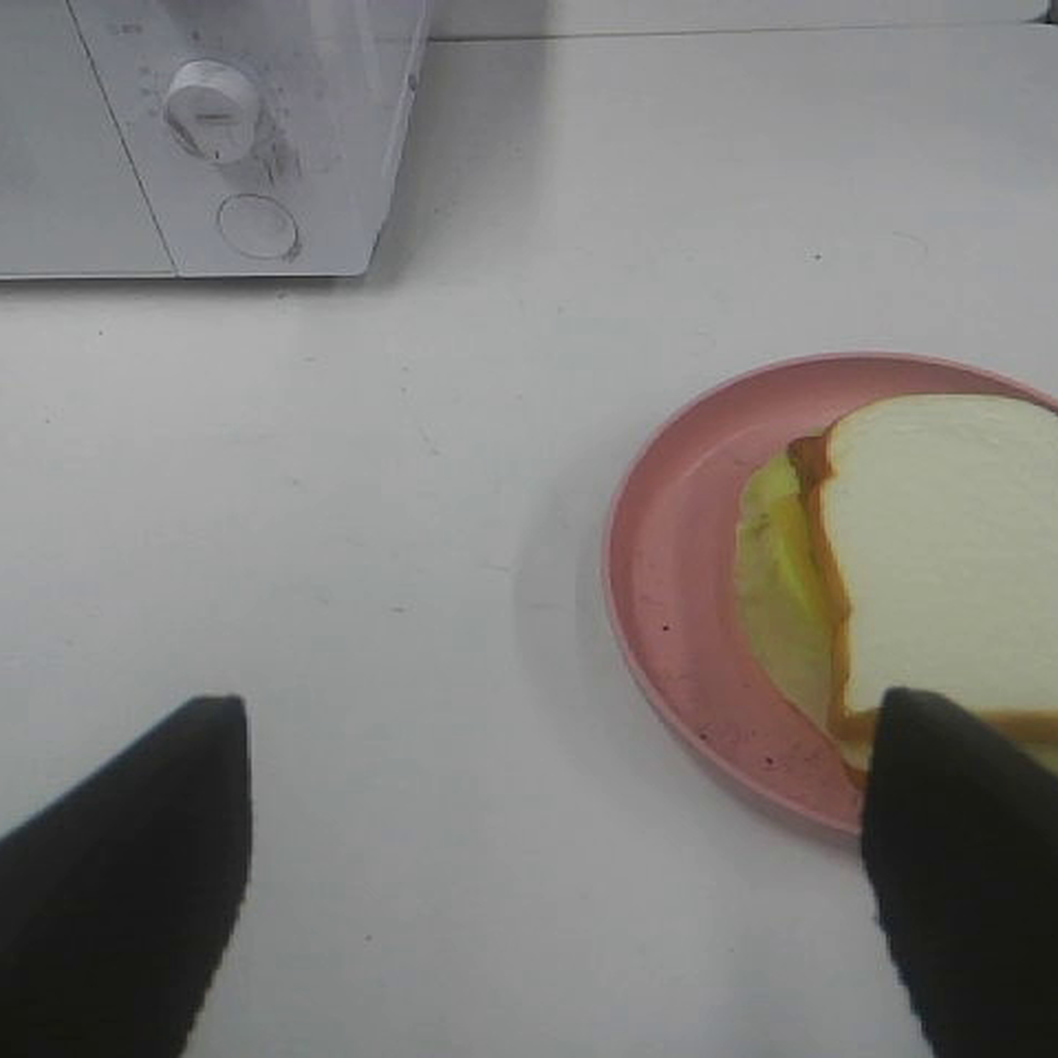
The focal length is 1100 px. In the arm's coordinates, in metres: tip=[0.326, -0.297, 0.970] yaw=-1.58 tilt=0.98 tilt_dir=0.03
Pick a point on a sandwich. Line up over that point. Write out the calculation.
Sandwich: pixel (988, 567)
Where the gripper would land: below the picture
Offset right in the picture ≈ 0.135 m
Offset up in the picture ≈ 0.140 m
Picture right, in the arm's axes = (cos(yaw), sin(yaw)) = (cos(-1.58), sin(-1.58)) = (-0.009, -1.000)
Picture up, in the arm's axes = (-sin(yaw), cos(yaw)) = (1.000, -0.009)
Move = offset right × picture right + offset up × picture up = 0.135 × (-0.009, -1.000) + 0.140 × (1.000, -0.009) = (0.139, -0.136) m
New position = tip + move = (0.326, -0.297) + (0.139, -0.136) = (0.465, -0.433) m
Length of the move = √(0.139² + (-0.136)²) = 0.194 m
Already lined up (within 0.02 m)? 0.194 ≥ 0.02, so no
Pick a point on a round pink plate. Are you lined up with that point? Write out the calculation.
Round pink plate: pixel (682, 571)
Where the gripper would land: below the picture
Offset right in the picture ≈ 0.042 m
Offset up in the picture ≈ 0.171 m
Picture right, in the arm's axes = (cos(yaw), sin(yaw)) = (cos(-1.58), sin(-1.58)) = (-0.009, -1.000)
Picture up, in the arm's axes = (-sin(yaw), cos(yaw)) = (1.000, -0.009)
Move = offset right × picture right + offset up × picture up = 0.042 × (-0.009, -1.000) + 0.171 × (1.000, -0.009) = (0.171, -0.044) m
New position = tip + move = (0.326, -0.297) + (0.171, -0.044) = (0.497, -0.341) m
Length of the move = √(0.171² + (-0.044)²) = 0.177 m
Lined up (within 0.02 m)? 0.177 ≥ 0.02, so no
